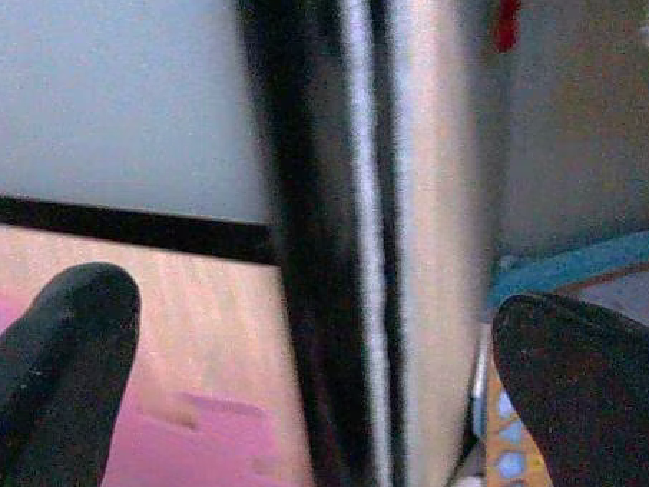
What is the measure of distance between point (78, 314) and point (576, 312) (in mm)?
70

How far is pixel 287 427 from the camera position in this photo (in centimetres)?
29.1

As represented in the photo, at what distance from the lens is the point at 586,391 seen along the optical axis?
0.079 metres

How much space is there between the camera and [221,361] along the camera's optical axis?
28.2 centimetres

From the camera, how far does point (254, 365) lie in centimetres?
27.3

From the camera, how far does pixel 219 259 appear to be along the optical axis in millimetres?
244

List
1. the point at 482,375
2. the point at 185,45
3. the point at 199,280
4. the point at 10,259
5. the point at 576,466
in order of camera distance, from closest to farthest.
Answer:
the point at 576,466 → the point at 185,45 → the point at 199,280 → the point at 10,259 → the point at 482,375

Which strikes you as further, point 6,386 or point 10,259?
point 10,259

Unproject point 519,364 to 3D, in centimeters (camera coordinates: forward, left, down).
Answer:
(9.9, -3.2, 2.0)

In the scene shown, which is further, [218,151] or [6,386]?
[218,151]

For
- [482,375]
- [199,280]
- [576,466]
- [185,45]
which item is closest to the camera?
[576,466]

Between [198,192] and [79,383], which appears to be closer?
[79,383]

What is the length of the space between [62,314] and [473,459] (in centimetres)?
56.4

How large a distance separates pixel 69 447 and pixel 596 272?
66.8 centimetres

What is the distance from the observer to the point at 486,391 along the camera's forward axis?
0.600 meters

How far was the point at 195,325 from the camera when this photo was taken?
10.73 inches

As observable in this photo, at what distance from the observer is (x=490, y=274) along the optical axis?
0.682 metres

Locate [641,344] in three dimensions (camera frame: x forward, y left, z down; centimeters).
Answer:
(7.6, -4.0, 1.3)

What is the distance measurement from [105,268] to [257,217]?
5.16 inches

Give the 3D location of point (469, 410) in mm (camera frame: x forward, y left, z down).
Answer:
(599, -147, 171)

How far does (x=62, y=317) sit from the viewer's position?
0.242ft

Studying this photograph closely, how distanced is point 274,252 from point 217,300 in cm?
4.4

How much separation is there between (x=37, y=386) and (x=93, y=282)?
27 millimetres
